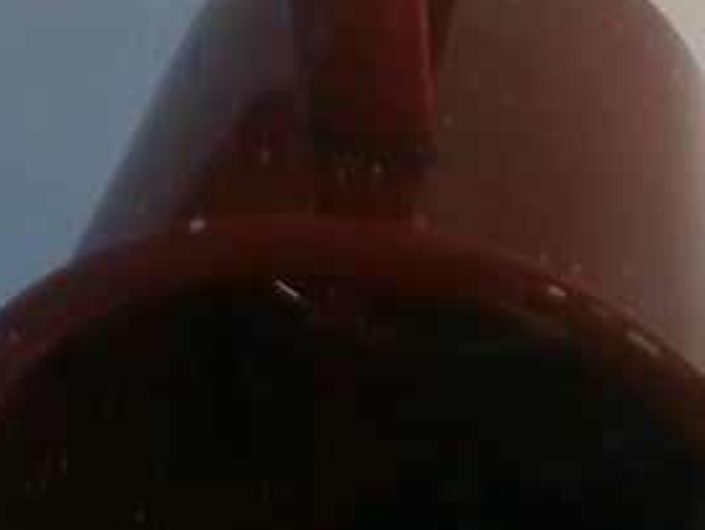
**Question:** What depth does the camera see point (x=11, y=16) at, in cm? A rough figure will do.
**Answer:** approx. 27 cm

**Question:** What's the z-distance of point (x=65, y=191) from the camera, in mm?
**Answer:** approx. 284 mm

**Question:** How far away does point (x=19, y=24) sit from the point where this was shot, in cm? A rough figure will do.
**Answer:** approx. 27 cm

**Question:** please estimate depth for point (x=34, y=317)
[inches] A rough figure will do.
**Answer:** approx. 5 in

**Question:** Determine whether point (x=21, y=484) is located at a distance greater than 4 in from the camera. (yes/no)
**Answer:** yes

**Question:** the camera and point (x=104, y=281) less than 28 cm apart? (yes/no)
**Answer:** yes

